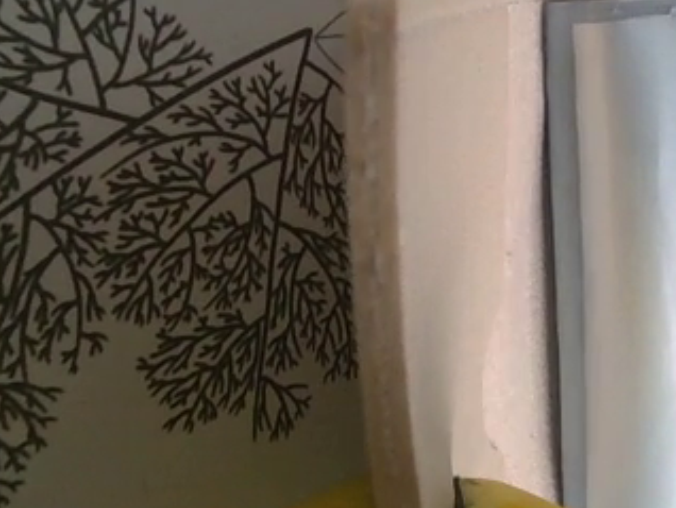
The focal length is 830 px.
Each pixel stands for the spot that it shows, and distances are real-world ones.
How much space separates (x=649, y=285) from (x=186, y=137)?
0.067 metres

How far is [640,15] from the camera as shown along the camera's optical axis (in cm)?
10.7

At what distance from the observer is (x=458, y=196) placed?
9.2 cm

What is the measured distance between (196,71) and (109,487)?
1.75 inches

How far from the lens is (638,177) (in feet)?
0.364

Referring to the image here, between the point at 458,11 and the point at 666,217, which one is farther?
the point at 666,217

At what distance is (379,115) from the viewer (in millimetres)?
68

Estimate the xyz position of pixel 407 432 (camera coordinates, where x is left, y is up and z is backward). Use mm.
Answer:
(-6, -15, -68)

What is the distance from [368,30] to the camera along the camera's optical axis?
6.8 cm

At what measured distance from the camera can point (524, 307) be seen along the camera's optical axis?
116 millimetres

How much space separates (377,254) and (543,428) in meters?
0.066

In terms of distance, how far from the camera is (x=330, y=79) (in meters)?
0.098

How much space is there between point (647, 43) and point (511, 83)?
0.78 inches

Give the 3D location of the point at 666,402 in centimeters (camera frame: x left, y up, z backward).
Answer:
(-4.7, -2.1, -11.6)

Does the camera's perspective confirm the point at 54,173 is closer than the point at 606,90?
Yes

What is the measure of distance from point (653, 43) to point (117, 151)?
0.233 ft

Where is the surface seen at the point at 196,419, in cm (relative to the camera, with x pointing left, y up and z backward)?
(1.5, -1.8, -9.5)

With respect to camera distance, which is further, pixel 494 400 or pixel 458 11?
pixel 494 400

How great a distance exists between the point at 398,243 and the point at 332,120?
0.116 ft

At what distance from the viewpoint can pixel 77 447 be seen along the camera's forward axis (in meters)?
0.086

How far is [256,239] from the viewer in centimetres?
9.6
